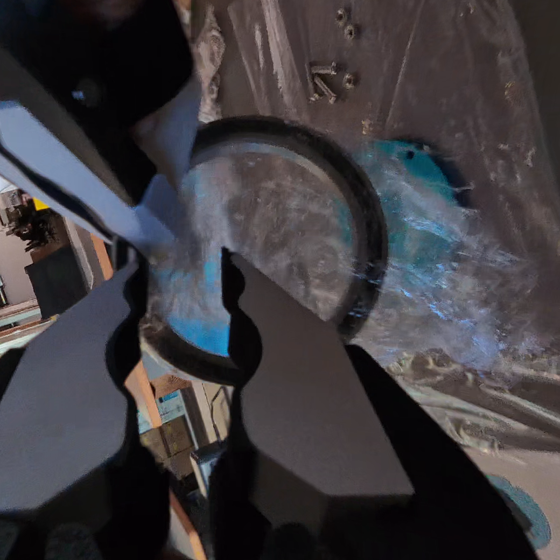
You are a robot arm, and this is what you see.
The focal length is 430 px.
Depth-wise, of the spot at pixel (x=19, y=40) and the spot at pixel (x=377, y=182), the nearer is the spot at pixel (x=19, y=40).
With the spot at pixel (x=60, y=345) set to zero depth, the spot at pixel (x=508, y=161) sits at 11.7 centimeters.
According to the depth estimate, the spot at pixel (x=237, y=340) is 10.6 centimeters from the camera.
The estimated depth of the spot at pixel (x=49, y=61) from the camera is 7.8 centimeters.
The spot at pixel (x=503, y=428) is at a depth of 24.3 centimeters.
